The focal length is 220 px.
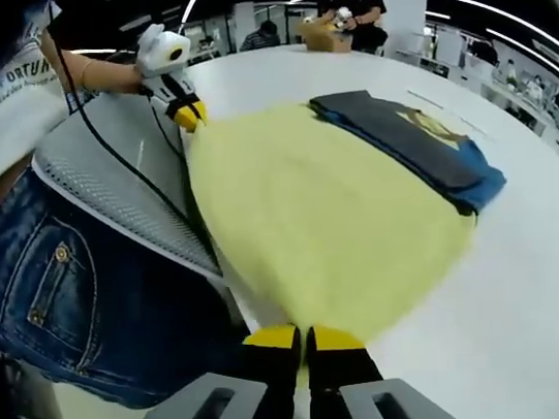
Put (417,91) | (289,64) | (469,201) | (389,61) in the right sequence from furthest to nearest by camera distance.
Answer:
(389,61), (289,64), (417,91), (469,201)

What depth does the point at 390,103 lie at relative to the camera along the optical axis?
1.154 ft

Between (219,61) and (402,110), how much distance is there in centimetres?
128.9

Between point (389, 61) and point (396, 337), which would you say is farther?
point (389, 61)

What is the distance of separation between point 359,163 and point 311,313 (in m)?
0.17

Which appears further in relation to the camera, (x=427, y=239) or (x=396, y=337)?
(x=427, y=239)

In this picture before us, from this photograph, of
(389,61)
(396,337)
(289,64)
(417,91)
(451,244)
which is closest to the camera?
(396,337)

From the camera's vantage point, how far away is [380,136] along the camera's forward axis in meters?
0.26

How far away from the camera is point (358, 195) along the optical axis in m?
0.20

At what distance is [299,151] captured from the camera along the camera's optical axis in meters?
0.26

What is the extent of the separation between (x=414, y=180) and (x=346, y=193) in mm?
87

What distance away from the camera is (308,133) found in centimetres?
28.7

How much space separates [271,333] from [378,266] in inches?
3.68

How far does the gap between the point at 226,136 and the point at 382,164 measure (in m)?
0.20

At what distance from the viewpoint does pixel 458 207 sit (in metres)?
0.18

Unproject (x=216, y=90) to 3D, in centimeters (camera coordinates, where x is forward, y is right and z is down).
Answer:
(54.3, -18.6, -34.2)

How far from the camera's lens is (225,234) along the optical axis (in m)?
0.17

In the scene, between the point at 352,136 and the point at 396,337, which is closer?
the point at 396,337

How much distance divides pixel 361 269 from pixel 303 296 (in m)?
0.05

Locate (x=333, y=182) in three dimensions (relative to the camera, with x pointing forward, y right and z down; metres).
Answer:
(0.210, 0.053, -0.027)

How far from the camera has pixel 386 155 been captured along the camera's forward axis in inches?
9.42

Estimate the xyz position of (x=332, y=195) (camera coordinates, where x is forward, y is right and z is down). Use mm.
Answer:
(198, 48, -13)

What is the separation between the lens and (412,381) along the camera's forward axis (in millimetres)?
87
